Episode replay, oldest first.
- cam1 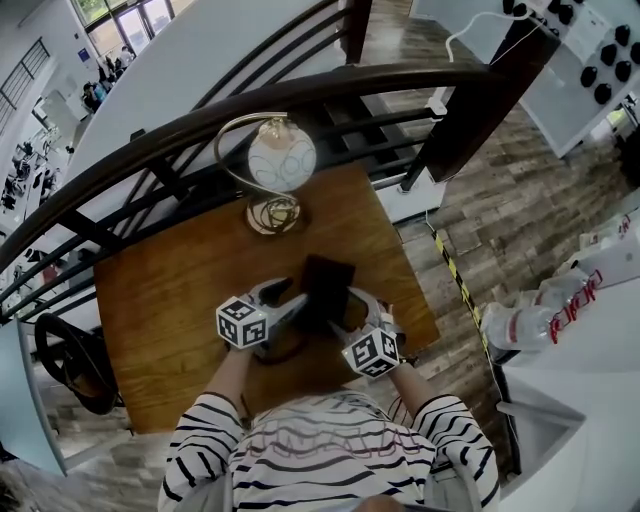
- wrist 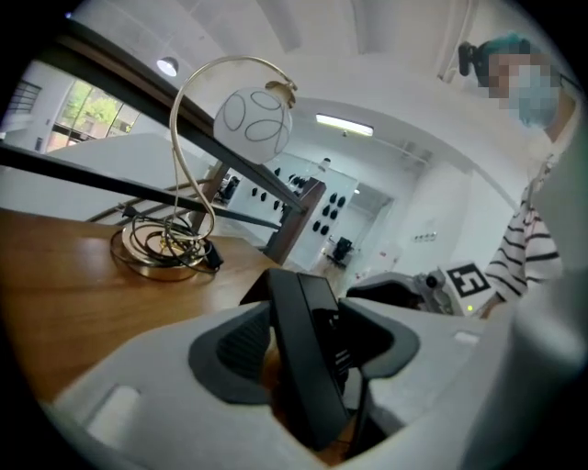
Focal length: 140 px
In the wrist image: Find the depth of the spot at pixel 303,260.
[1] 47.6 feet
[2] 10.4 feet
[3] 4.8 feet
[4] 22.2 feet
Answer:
[2] 10.4 feet
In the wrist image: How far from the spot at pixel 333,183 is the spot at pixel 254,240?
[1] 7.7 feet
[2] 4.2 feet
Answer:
[1] 7.7 feet
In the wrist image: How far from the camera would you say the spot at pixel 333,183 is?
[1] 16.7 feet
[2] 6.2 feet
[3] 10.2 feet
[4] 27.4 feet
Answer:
[3] 10.2 feet
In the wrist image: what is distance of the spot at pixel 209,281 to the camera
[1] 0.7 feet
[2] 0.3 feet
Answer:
[1] 0.7 feet
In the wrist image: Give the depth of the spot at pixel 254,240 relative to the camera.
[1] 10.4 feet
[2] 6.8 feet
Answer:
[1] 10.4 feet
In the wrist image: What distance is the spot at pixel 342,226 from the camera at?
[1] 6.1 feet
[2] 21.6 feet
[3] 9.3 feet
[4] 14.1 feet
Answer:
[4] 14.1 feet
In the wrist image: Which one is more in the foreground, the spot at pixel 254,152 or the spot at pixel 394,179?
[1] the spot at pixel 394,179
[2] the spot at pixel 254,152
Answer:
[2] the spot at pixel 254,152
